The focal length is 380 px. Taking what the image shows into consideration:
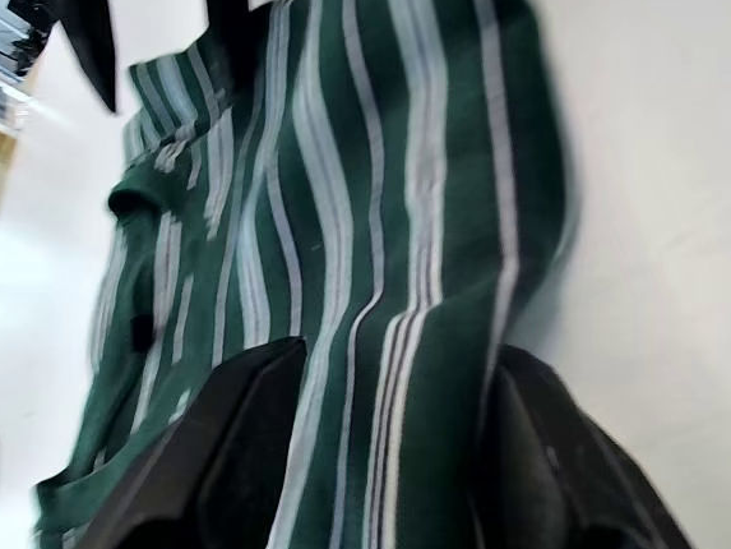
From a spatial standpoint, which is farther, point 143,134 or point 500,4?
point 143,134

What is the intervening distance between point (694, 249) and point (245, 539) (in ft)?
0.353

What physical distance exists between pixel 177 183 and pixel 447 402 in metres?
0.198

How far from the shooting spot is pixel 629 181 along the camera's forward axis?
3.72 inches

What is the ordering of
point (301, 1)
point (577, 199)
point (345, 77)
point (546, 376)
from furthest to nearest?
point (301, 1), point (345, 77), point (577, 199), point (546, 376)

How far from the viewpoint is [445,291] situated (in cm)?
9.4

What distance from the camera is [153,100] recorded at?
0.800 ft

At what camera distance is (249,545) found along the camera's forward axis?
2.53 inches

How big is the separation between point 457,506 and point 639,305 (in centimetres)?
5.9

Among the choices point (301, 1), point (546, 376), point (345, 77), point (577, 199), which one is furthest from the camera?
point (301, 1)

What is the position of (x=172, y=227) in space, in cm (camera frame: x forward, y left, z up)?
(20.8, 10.1, 2.4)

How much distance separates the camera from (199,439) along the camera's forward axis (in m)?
0.058

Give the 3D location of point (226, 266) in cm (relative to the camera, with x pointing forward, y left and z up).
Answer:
(16.5, 5.8, 0.3)

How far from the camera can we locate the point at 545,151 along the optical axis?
10.0cm

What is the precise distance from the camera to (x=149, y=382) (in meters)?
0.184

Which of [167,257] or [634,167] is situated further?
[167,257]

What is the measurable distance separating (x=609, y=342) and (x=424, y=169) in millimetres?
67

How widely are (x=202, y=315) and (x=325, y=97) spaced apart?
10.2 cm

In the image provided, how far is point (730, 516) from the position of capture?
0.217 ft

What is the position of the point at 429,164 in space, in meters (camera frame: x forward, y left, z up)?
(0.116, -0.019, 0.032)

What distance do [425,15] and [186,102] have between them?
156 mm

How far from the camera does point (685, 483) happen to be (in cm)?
7.1

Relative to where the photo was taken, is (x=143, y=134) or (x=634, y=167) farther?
(x=143, y=134)
